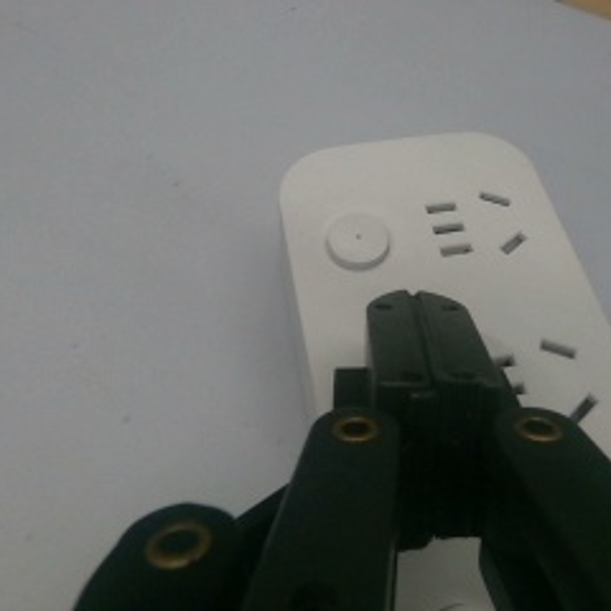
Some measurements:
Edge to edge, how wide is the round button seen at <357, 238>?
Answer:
1.4 cm
